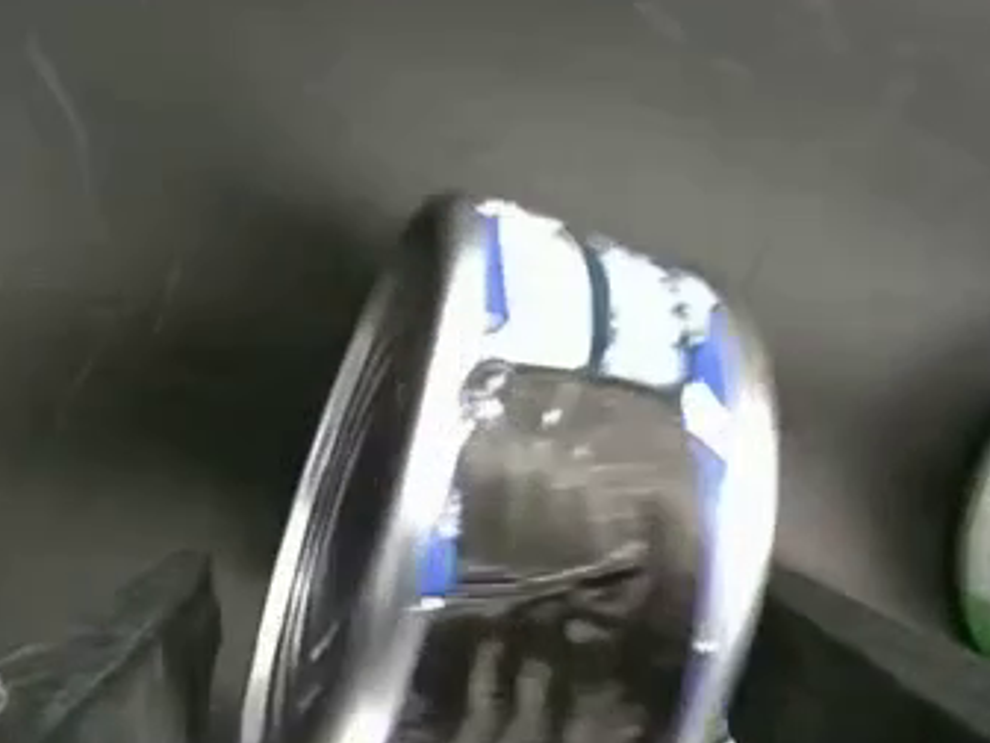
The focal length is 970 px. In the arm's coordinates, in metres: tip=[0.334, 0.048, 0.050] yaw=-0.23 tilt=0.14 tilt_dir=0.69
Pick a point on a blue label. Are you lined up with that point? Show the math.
Blue label: at (576, 417)
Where the gripper would land: (485, 599)
Gap right in the image ≈ 0.004 m
Gap up in the image ≈ 0.025 m
Image right, in the arm's axes = (cos(yaw), sin(yaw)) = (cos(-0.23), sin(-0.23)) = (0.974, -0.228)
Image up, in the arm's axes = (-sin(yaw), cos(yaw)) = (0.228, 0.974)
Move = gap right × image right + gap up × image up = 0.004 × (0.974, -0.228) + 0.025 × (0.228, 0.974) = (0.010, 0.023) m
Target = tip + move = (0.334, 0.048) + (0.010, 0.023) = (0.344, 0.071) m
Distance to move = √(0.010² + 0.023²) = 0.025 m
Lined up (within 0.02 m)? 0.025 ≥ 0.02, so no
